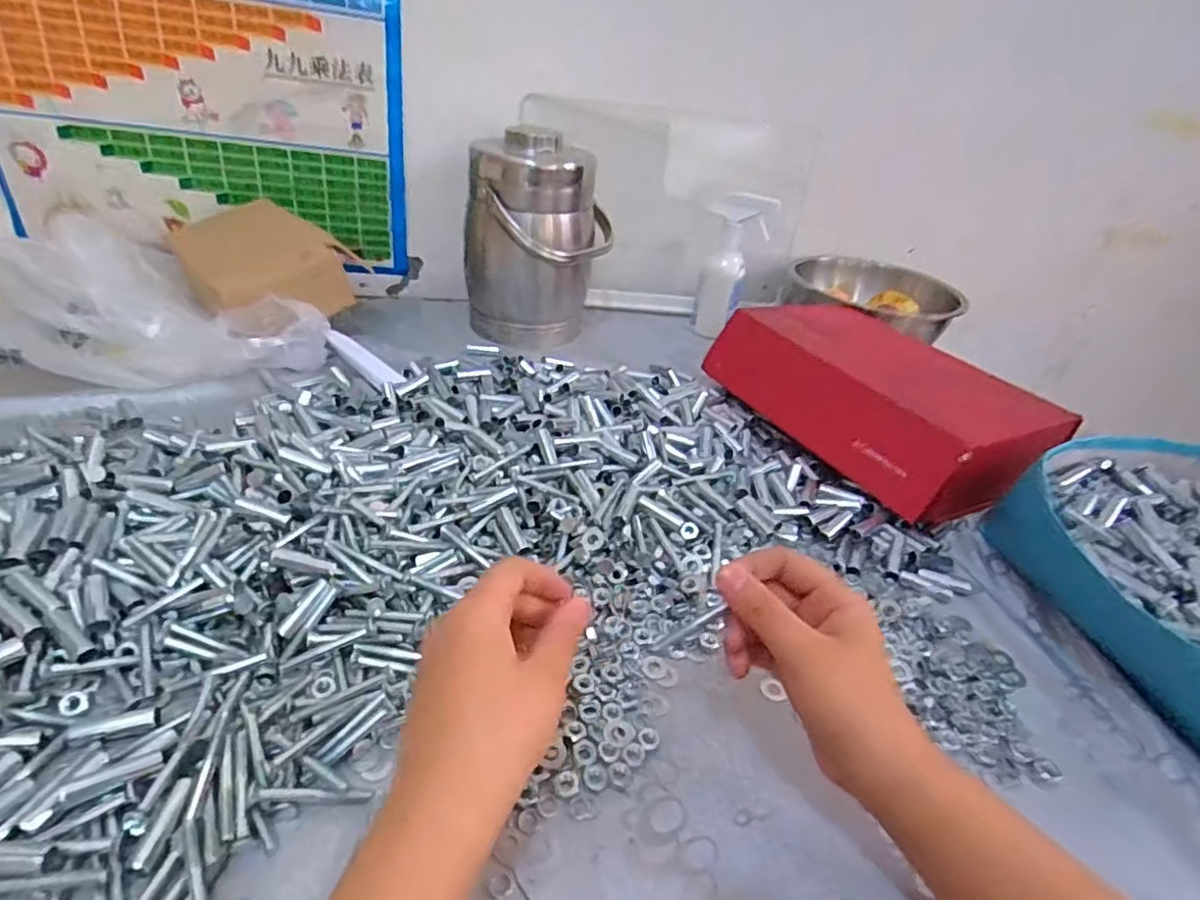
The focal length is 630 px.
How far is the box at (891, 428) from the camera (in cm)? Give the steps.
Edges: (718, 337), (1018, 479)
Real span ≈ 34.0 cm
Apparent span = sqrt((1018 - 718)^2 + (479 - 337)^2) = 332 px
Depth = focal length * real span / apparent span = 630 * 34.0 / 332 = 64.5 cm
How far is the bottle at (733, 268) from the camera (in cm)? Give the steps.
Edges: (737, 193), (714, 338)
Real span ≈ 19.8 cm
Apparent span = sqrt((737 - 714)^2 + (338 - 193)^2) = 147 px
Depth = focal length * real span / apparent span = 630 * 19.8 / 147 = 84.9 cm
